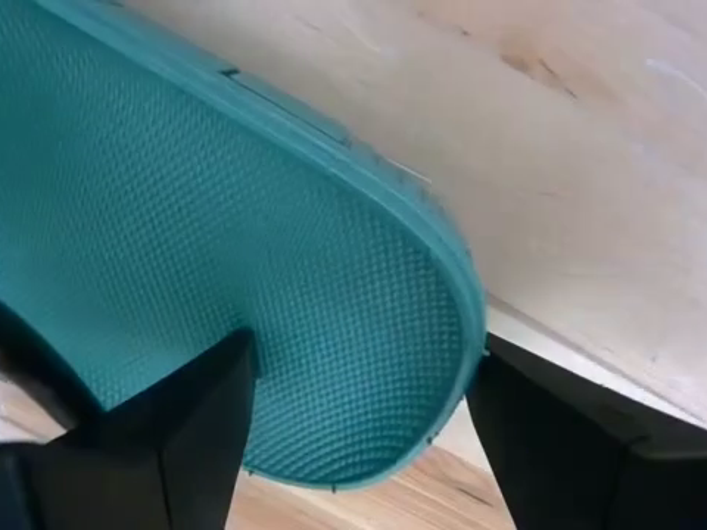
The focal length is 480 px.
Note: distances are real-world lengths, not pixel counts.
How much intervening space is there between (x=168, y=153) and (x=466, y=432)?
9.3cm

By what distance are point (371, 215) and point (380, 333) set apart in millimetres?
26

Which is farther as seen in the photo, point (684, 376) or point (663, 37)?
point (684, 376)

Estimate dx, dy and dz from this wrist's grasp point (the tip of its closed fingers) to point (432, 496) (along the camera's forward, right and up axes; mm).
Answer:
(17, 19, -41)

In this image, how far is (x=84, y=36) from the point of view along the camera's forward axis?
0.087 meters

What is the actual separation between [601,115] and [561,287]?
0.033m

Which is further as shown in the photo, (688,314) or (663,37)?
(688,314)

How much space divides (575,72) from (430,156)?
26 mm

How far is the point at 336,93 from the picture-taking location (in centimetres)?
8.3

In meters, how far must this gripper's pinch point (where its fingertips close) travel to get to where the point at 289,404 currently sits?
0.021

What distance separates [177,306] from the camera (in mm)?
108

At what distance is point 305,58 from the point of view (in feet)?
0.265

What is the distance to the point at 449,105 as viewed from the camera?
0.271 ft

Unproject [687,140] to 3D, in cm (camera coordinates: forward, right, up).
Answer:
(8.3, 5.5, 2.1)

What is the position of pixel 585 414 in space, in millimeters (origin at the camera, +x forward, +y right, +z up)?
(68, 32, -21)

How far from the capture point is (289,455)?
0.117 meters

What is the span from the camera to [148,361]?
11.5cm

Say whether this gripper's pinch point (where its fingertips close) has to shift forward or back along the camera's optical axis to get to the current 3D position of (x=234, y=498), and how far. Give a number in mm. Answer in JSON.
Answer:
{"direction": "forward", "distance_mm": 25}

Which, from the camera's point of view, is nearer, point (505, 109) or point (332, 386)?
point (505, 109)

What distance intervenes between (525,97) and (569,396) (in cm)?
4.8

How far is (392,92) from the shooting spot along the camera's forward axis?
82 mm

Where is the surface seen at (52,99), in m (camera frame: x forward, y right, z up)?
(0.093, -0.062, 0.034)

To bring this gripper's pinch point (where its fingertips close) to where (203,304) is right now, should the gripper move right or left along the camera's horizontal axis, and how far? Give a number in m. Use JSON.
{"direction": "left", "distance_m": 0.036}

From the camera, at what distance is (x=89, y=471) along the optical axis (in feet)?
0.134

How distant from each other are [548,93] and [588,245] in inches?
1.16
